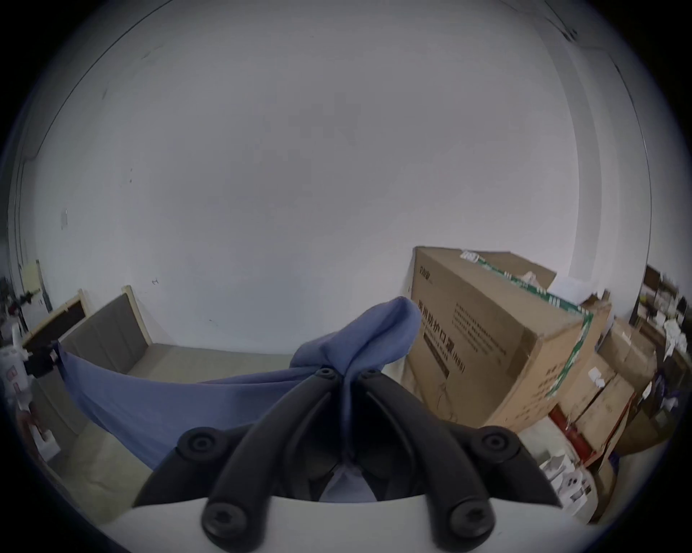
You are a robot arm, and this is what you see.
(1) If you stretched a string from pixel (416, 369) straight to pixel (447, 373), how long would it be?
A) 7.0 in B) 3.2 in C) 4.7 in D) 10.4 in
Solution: D
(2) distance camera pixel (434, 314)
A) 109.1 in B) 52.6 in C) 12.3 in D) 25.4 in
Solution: D
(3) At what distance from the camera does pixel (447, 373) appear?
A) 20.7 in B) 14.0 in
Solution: A
